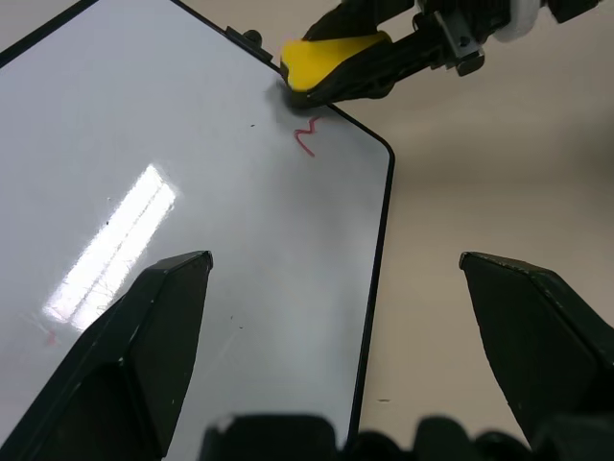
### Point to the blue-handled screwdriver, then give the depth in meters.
I don't see a blue-handled screwdriver.

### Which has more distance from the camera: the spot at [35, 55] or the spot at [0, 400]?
the spot at [35, 55]

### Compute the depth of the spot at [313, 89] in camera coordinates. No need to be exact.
0.20 metres

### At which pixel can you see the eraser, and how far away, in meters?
[331, 59], 0.21 metres

